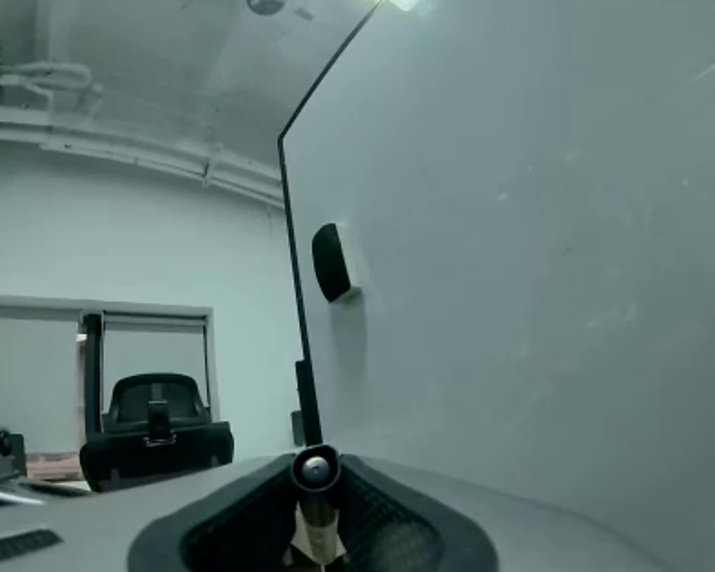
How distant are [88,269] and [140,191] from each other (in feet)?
2.424

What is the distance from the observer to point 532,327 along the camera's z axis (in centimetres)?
21.4

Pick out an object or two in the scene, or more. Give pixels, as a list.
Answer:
- whiteboard marker [322, 536]

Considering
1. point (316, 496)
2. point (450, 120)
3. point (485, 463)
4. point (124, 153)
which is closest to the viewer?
point (316, 496)

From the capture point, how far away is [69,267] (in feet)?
3.847

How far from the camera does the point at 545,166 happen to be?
0.709 feet

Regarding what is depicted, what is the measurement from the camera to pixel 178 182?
6.281ft

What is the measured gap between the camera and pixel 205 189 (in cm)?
207.2

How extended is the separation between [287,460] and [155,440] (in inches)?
34.00

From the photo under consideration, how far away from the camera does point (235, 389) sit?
1.658 metres

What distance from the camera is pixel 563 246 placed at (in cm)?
20.3

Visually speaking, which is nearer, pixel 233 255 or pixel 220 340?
pixel 220 340

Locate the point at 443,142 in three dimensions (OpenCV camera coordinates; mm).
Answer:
(99, -162, 297)

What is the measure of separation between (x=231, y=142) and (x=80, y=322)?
6.416ft

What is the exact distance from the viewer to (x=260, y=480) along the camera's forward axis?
0.237 feet

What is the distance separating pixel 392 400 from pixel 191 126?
2.717 meters

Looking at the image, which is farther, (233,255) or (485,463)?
(233,255)

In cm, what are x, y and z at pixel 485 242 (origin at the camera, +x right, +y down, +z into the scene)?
(12.1, -4.2, 25.5)
